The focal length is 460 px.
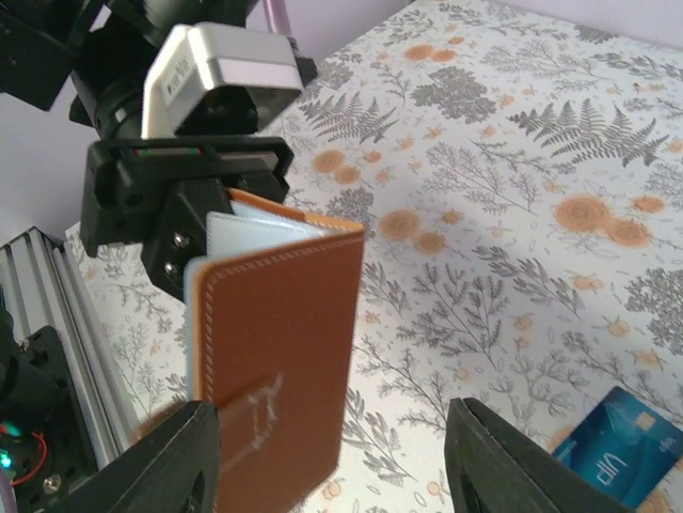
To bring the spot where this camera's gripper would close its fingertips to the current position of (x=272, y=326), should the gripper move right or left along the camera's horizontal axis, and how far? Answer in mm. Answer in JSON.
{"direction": "left", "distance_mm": 19}

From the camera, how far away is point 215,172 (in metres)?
0.203

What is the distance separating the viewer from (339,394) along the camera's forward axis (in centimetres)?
17.1

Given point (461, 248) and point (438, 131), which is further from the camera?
point (438, 131)

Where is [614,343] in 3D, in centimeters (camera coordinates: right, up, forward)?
(20.9, -6.7, 35.5)

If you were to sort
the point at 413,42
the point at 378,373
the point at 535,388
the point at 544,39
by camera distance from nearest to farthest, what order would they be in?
1. the point at 535,388
2. the point at 378,373
3. the point at 544,39
4. the point at 413,42

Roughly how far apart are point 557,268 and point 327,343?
317 mm

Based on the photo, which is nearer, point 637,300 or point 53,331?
point 637,300

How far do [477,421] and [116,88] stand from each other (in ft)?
0.791

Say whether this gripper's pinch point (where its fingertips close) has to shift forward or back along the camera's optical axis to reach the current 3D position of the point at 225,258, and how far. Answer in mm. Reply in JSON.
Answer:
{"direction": "forward", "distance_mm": 18}

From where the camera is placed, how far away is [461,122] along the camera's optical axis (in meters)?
0.552

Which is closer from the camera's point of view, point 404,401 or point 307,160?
point 404,401

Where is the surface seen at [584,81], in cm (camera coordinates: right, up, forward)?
(28.4, 20.4, 54.2)

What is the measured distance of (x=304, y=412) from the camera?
0.506 feet

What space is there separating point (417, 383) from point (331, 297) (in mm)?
251

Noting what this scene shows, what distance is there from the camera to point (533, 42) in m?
0.613

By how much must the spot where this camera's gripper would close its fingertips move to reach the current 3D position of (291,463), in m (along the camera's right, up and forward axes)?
(-0.016, -0.036, 0.061)

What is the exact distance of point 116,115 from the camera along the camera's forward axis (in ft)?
0.754

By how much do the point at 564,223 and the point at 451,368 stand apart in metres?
0.178

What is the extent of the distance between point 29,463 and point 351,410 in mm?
298

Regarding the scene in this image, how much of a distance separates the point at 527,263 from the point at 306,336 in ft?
1.069

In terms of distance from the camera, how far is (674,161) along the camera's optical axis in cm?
44.2

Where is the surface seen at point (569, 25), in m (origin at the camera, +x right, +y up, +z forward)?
(0.303, 0.307, 0.616)

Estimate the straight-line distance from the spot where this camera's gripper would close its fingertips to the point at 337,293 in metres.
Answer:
0.061

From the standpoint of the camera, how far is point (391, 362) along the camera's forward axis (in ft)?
1.281

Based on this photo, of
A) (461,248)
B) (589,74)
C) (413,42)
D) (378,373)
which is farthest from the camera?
(413,42)

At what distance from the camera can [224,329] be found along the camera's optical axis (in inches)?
4.50
